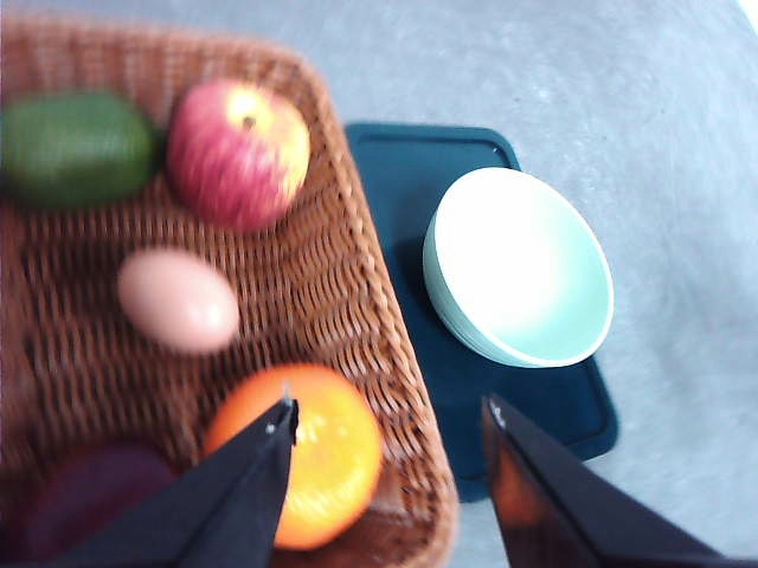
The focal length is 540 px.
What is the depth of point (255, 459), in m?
0.10
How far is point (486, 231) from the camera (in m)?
0.39
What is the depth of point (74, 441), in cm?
24.0
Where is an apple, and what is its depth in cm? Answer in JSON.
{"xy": [238, 154], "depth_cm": 25.8}
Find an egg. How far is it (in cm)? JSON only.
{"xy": [174, 296], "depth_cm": 24.7}
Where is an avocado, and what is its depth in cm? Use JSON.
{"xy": [77, 148], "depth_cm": 24.1}
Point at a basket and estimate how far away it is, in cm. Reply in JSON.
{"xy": [85, 381], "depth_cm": 25.2}
